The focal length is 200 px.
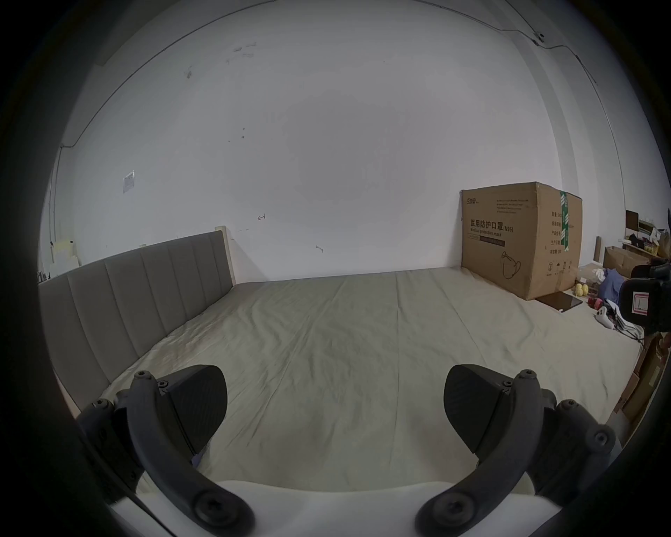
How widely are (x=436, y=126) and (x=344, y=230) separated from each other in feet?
2.96

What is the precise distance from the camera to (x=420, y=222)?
1.10 metres

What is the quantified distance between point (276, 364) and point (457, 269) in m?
1.13

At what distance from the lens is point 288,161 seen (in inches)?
40.22

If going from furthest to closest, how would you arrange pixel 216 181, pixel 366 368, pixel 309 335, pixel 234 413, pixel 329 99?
pixel 216 181 > pixel 329 99 > pixel 309 335 > pixel 366 368 > pixel 234 413

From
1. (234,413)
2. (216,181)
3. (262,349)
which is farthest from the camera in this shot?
(216,181)

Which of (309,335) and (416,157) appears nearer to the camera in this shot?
(309,335)

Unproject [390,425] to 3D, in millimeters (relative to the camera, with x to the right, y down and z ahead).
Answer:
(96, 274, 268)

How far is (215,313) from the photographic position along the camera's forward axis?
0.76m

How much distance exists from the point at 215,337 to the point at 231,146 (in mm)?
1117

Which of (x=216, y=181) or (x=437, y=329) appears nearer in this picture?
(x=437, y=329)

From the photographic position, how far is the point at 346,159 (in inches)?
39.97

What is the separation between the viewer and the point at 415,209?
1080 mm

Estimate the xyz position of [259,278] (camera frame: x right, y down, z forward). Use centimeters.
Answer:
(-48.7, 6.2, 120.5)

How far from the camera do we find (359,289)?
0.91m

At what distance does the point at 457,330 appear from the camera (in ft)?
1.66

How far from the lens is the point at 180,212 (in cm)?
107.9

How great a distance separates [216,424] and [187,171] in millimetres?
1551

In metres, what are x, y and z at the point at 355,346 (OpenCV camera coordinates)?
(0.053, 0.210, 0.506)

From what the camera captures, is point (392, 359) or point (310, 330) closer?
point (392, 359)

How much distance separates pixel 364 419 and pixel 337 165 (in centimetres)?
113.2

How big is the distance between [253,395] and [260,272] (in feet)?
3.06

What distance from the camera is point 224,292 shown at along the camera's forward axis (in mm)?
1032
